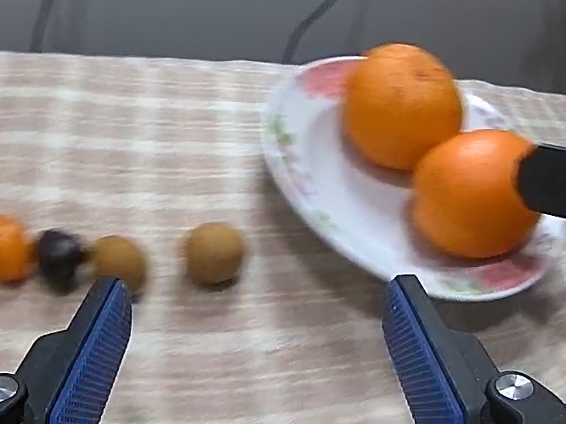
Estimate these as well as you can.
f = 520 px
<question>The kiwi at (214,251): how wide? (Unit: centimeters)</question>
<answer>roughly 2.5 cm</answer>
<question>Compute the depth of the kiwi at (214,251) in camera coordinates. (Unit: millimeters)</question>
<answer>Looks like 214 mm.</answer>
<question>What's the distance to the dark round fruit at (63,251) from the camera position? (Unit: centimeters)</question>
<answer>Somewhere near 20.0 cm.</answer>
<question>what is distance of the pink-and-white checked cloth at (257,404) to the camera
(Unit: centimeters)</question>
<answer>18.9 cm from the camera.</answer>
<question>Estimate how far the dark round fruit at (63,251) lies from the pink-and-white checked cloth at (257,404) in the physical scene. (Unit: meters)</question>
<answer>About 0.099 m, straight-line.</answer>
